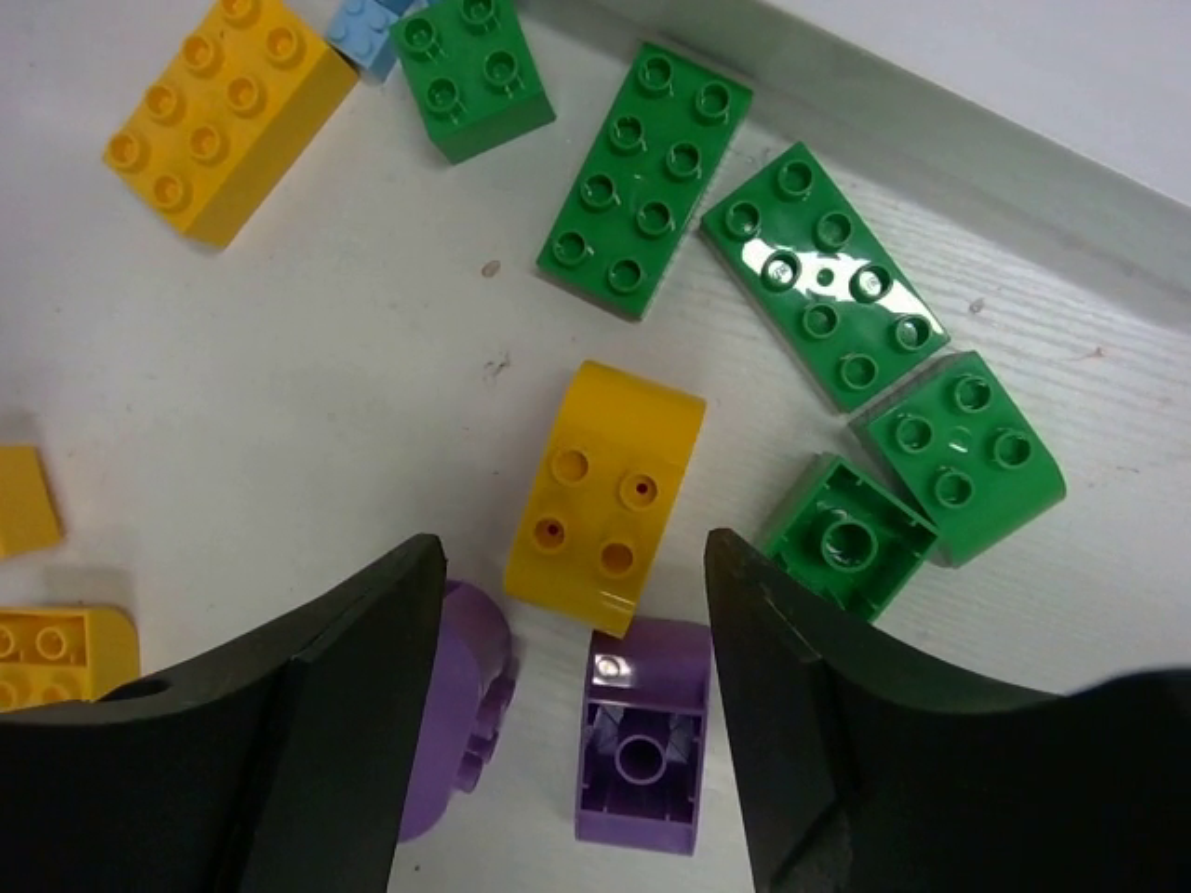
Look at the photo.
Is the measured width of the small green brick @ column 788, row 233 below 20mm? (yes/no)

No.

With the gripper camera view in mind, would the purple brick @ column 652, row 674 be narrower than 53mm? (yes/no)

Yes.

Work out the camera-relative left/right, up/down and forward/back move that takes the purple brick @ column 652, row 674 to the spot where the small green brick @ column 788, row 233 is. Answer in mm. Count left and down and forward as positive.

(-34, -111, -1)

